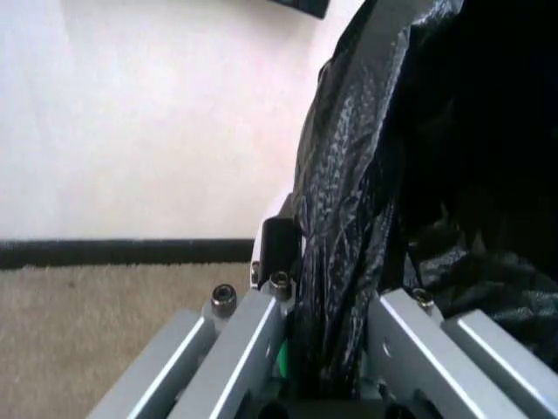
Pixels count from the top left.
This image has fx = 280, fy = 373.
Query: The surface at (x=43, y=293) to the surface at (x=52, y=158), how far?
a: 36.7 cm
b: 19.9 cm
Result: b: 19.9 cm
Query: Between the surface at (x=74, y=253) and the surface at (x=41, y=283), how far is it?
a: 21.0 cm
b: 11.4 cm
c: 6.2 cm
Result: c: 6.2 cm
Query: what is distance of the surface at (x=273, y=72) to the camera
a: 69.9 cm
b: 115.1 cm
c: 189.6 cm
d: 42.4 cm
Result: d: 42.4 cm
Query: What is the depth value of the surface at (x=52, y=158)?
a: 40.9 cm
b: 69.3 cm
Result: a: 40.9 cm
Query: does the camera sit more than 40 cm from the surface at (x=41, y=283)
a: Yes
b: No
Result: a: Yes
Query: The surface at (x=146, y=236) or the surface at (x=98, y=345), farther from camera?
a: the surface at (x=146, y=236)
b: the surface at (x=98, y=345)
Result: a: the surface at (x=146, y=236)
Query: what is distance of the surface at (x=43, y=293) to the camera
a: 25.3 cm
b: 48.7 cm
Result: b: 48.7 cm
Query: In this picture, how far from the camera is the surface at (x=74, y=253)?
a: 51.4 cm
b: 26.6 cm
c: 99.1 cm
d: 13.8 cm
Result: a: 51.4 cm
